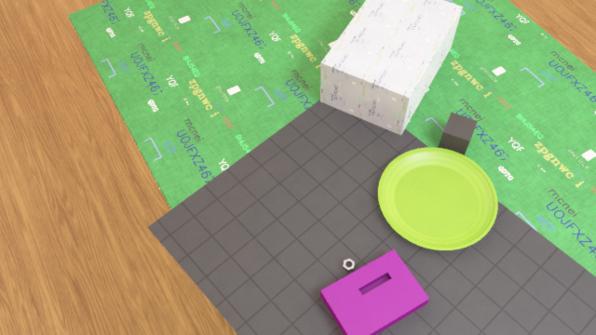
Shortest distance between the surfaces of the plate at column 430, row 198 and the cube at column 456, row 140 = 0.8 centimetres
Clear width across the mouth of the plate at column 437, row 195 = 18.0 centimetres
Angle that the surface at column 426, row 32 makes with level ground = 0°
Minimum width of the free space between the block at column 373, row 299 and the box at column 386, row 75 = 22.9 centimetres
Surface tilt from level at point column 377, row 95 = 90°
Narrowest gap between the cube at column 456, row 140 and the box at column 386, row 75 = 6.2 centimetres
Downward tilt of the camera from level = 58°
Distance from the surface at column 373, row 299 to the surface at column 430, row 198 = 20.6 centimetres
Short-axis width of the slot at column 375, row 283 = 1.1 centimetres
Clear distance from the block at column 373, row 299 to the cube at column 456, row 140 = 22.3 centimetres
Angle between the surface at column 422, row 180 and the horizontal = 0°
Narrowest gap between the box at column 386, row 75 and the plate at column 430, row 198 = 4.3 centimetres
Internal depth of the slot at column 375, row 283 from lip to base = 1.4 centimetres
